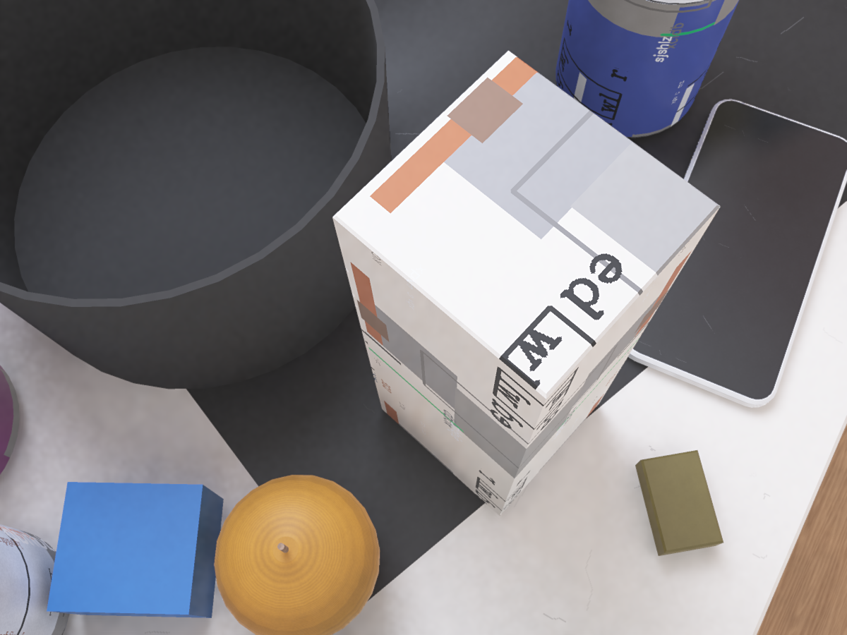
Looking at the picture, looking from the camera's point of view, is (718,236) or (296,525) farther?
(718,236)

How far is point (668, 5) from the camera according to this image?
1.205 feet

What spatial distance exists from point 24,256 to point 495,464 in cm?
26.9

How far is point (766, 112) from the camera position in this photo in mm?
460

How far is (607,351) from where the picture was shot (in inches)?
10.20

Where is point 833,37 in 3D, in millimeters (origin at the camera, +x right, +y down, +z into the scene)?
(221, -151, 484)

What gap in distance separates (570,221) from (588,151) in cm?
2.1

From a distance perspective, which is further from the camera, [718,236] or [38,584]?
[718,236]

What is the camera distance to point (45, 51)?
440 millimetres

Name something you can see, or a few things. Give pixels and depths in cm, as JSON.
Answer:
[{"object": "block", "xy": [136, 550], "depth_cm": 36.2}, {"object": "phone", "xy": [748, 253], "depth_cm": 43.2}]

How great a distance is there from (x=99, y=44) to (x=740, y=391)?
35.8 centimetres

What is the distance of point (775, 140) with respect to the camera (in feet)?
1.488

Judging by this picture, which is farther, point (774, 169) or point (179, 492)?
point (774, 169)

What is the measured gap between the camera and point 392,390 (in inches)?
14.17

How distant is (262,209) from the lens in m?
0.451

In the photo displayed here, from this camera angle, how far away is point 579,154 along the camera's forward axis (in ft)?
0.779

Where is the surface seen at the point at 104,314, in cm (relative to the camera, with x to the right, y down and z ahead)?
(-11.4, -0.1, 32.3)

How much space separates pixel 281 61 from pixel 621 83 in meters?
0.181
